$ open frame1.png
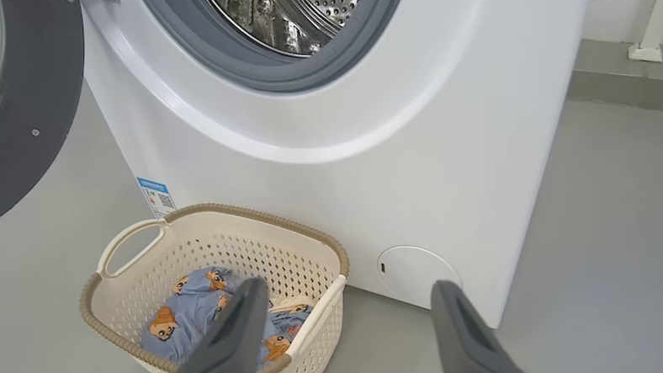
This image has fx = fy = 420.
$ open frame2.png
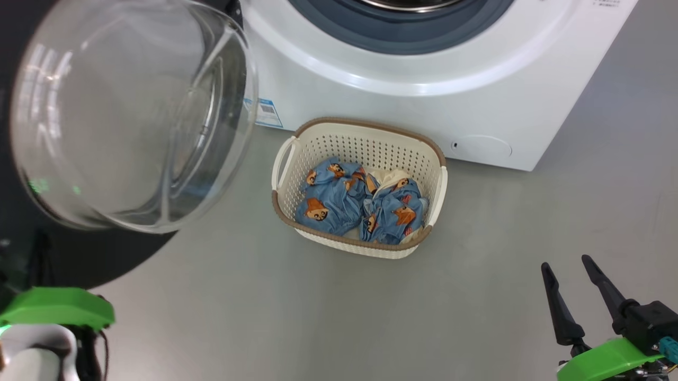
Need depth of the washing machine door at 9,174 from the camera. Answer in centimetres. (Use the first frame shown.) 45.3
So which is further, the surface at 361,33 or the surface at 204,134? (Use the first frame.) surface at 204,134
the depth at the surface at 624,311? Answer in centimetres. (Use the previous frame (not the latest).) 51.9
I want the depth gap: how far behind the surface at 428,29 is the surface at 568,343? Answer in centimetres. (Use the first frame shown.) 14.3
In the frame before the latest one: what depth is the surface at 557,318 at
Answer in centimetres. 52.1
